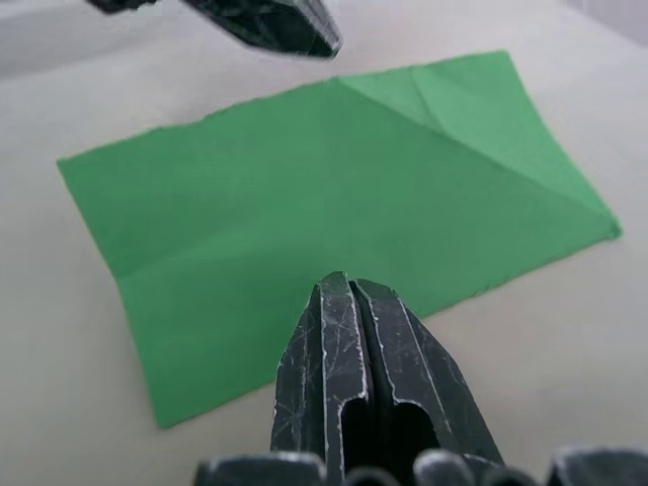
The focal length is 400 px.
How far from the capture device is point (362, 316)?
73 mm

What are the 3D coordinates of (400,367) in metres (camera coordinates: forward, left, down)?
(0.062, -0.012, 0.020)

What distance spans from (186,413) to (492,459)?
0.08 metres

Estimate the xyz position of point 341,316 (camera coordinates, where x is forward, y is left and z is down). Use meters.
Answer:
(0.071, -0.003, 0.014)

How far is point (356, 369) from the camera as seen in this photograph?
0.06m

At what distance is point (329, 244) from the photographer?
0.388 ft

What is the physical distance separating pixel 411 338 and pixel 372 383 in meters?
0.01

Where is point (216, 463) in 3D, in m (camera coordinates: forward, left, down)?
(0.046, 0.013, 0.026)

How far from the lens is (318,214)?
0.12 metres

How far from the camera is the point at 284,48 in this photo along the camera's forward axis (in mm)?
135

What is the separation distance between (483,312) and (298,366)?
0.240 feet

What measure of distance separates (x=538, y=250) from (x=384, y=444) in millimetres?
94

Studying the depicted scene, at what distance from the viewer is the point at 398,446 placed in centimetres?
5.7

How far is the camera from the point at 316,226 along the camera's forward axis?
12.2 cm

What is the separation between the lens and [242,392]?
9.8 cm

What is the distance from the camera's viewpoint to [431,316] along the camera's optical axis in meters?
0.11
